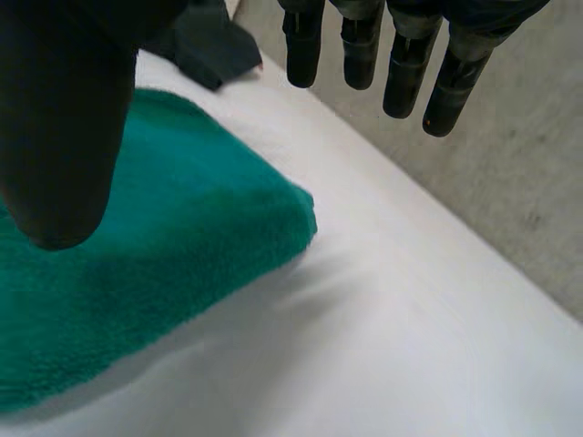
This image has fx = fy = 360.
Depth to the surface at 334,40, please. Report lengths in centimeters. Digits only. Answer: 71.8
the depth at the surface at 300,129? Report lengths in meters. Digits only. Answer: 0.527
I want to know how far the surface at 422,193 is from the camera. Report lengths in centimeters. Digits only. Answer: 60.9
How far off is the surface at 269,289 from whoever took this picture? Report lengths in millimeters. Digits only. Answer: 238
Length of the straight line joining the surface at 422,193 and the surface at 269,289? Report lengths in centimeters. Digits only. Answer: 45.0
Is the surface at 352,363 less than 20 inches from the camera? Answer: Yes
